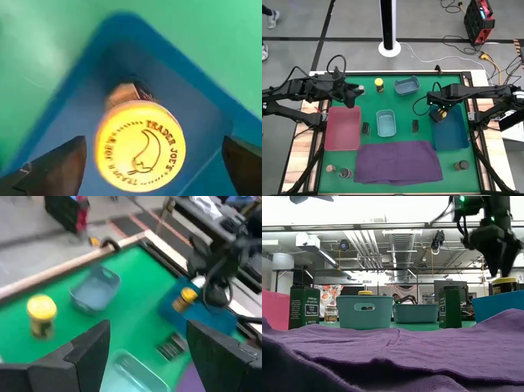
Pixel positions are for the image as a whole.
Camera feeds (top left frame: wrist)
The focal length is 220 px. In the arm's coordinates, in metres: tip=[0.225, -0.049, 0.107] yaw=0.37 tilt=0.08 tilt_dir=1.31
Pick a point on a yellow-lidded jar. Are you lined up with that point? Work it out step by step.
Yellow-lidded jar: pixel (140, 146)
Going straight down, the gripper lands at: (158, 141)
Error right in the image ~ -0.009 m
Error up in the image ~ -0.002 m
Image right, in the arm's axes = (cos(yaw), sin(yaw)) = (cos(0.37), sin(0.37)) = (0.932, 0.362)
Image up, in the arm's axes = (-sin(yaw), cos(yaw)) = (-0.362, 0.932)
Move = error right * image right + error up * image up = -0.009 * (0.932, 0.362) + (-0.002) * (-0.362, 0.932) = (-0.008, -0.005) m
New position = tip + move = (0.225, -0.049) + (-0.008, -0.005) = (0.217, -0.054) m
Length of the move = sqrt((-0.008)**2 + (-0.005)**2) = 0.009 m
Lined up (within 0.02 m)? 0.009 < 0.02, so yes
